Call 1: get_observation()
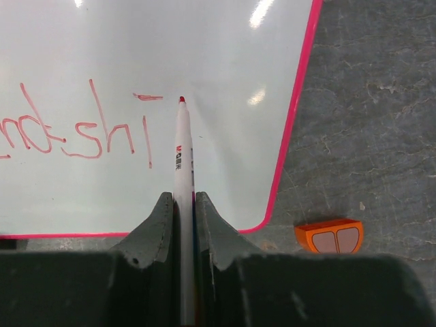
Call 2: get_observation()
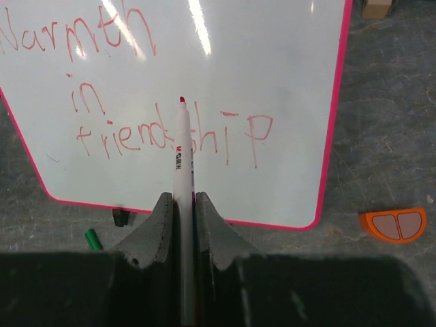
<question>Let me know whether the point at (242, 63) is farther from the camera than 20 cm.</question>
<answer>yes</answer>
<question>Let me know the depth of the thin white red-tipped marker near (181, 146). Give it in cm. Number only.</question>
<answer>15.5</answer>
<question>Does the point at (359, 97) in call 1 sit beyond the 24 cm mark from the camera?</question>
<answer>yes</answer>
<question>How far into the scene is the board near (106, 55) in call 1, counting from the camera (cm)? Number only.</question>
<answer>16.9</answer>
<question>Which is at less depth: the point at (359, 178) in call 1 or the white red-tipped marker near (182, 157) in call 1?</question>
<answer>white red-tipped marker near (182, 157) in call 1</answer>
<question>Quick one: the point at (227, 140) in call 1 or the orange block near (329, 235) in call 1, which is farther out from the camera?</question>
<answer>orange block near (329, 235) in call 1</answer>
